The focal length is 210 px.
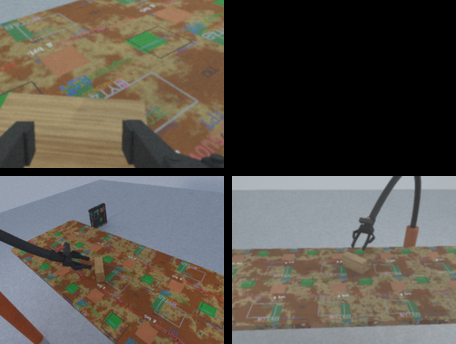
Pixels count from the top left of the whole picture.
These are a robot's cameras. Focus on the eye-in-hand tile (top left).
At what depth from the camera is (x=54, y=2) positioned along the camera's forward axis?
2.496 meters

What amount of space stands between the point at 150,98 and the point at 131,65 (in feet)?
0.253

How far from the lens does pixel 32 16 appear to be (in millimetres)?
478

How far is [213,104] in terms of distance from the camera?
299mm

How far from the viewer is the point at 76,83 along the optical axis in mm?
313

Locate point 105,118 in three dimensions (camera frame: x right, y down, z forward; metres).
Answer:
(-0.007, 0.029, 0.180)

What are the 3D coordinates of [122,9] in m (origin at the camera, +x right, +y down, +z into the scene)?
(0.023, -0.176, 0.518)

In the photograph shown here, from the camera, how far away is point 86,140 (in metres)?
0.165

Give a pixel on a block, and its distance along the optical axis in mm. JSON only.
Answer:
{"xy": [74, 133], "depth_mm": 166}

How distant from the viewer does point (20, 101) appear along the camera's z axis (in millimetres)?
187

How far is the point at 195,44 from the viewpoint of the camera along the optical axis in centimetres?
40.9

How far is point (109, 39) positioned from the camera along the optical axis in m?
0.412
